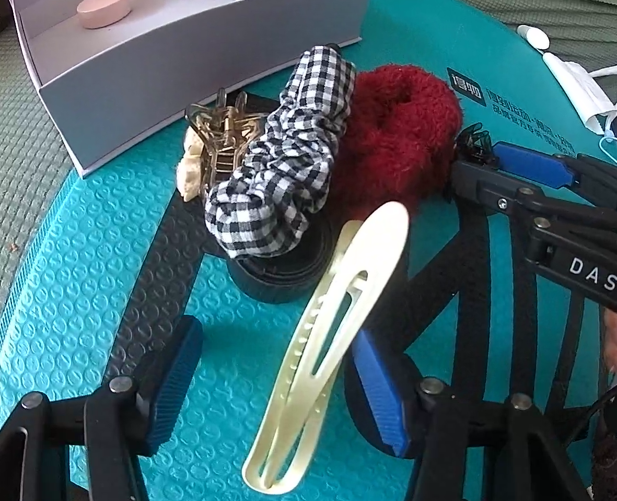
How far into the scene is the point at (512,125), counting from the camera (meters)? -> 0.238 meters.
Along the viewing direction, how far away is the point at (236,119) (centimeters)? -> 12.4 centimeters.
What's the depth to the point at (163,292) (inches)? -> 4.9 inches.
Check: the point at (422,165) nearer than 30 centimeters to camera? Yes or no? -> Yes.
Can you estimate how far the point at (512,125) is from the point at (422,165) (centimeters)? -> 19.6 centimeters.
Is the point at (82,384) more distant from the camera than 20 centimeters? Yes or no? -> No.
